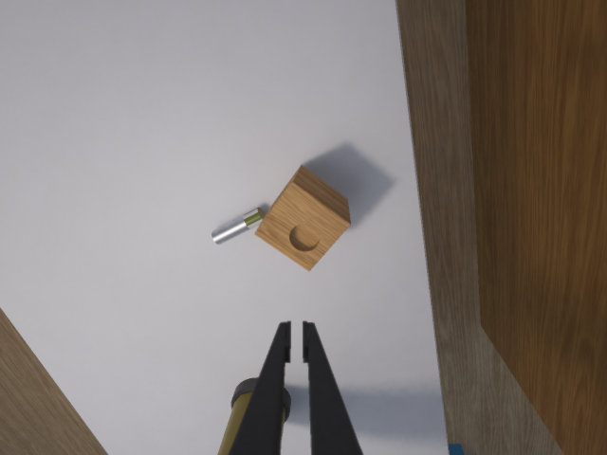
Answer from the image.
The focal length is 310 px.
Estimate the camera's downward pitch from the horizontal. Roughly 67 degrees.
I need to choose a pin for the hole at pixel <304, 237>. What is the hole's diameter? Roughly 2.8 cm.
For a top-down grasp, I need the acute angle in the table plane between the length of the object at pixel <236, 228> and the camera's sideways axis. Roughly 29 degrees.
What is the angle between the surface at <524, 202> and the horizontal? Roughly 90 degrees.
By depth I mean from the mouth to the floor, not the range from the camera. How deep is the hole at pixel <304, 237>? Roughly 0.8 cm.
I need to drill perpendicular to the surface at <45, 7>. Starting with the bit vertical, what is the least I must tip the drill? Roughly 0 degrees.
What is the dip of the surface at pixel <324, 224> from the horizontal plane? Roughly 0 degrees.
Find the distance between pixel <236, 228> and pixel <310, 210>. Roughly 11.3 cm.
